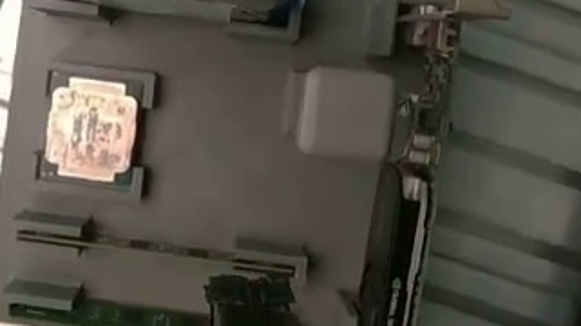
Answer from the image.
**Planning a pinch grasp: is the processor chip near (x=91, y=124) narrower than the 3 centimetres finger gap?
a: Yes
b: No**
b

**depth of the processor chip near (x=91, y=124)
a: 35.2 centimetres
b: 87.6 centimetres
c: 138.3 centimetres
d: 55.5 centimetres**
a

